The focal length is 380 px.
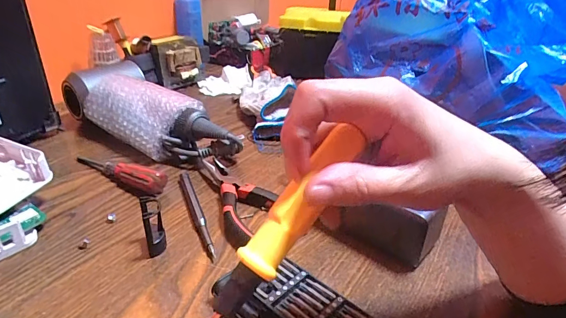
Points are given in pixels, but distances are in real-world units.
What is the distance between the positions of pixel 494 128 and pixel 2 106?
1.816ft

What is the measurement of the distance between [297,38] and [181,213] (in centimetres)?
44.4

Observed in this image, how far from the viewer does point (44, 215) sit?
1.141 ft

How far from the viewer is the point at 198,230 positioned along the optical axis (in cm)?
34.8

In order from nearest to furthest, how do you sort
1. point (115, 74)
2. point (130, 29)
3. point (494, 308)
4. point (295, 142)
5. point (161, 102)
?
point (295, 142)
point (494, 308)
point (161, 102)
point (115, 74)
point (130, 29)

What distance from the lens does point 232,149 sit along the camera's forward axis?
1.494 feet

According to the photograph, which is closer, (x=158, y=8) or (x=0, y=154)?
(x=0, y=154)

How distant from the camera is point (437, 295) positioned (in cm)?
29.6

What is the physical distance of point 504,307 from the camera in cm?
28.6

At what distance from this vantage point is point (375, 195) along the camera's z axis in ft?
0.552

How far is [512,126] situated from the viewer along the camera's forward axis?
411 mm

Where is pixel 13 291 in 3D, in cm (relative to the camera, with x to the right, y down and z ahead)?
(-20.1, 9.9, 28.2)

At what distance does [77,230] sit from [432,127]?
319 millimetres

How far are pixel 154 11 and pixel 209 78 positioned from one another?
1.201 ft

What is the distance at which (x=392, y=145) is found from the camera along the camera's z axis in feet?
0.586

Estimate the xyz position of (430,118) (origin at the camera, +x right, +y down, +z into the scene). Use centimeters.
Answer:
(6.9, -1.9, 17.5)

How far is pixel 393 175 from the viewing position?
0.172 meters

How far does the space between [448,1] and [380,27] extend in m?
0.080

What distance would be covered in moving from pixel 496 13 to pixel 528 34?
57 millimetres

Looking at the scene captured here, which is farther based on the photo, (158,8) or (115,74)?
(158,8)

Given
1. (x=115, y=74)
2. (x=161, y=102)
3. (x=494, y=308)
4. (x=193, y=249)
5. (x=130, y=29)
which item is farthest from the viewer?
(x=130, y=29)

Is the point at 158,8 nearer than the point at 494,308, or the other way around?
the point at 494,308

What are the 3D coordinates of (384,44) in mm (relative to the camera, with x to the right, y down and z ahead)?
(123, -139, 460)
